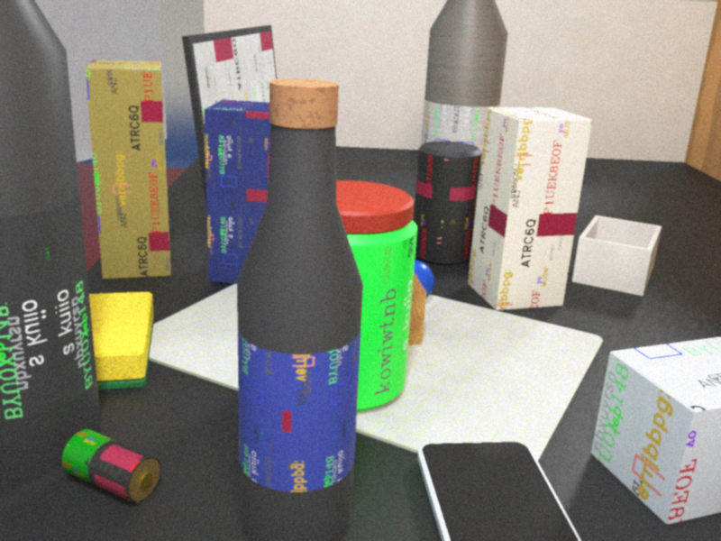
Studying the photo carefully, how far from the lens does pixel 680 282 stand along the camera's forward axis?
0.766m

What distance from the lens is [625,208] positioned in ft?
3.390

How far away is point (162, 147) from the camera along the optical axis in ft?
2.201

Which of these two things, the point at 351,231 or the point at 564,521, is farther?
the point at 351,231

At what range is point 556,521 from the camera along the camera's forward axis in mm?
389

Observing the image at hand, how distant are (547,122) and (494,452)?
11.93 inches

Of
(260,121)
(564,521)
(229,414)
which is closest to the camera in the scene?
(564,521)

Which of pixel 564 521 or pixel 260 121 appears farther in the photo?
pixel 260 121

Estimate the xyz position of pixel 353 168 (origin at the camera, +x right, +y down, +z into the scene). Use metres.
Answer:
(-0.011, -0.159, 1.138)

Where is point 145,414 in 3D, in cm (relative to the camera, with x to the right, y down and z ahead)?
(-14.3, 9.6, 48.7)

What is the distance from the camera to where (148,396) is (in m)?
0.508

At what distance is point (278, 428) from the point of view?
0.344 meters

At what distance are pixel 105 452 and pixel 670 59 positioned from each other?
4.021ft

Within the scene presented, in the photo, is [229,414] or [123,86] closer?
[229,414]

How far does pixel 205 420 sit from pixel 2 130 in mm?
222

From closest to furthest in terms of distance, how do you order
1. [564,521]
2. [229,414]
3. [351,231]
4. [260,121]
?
[564,521]
[351,231]
[229,414]
[260,121]

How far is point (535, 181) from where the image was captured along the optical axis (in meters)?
0.637

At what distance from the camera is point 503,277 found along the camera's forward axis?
0.663m

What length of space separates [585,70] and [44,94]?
1.125 metres

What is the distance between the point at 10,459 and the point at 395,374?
9.43 inches

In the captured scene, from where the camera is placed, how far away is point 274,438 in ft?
1.139

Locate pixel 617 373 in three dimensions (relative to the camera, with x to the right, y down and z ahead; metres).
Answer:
(0.153, 0.062, 0.436)

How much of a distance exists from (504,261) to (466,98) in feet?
0.778
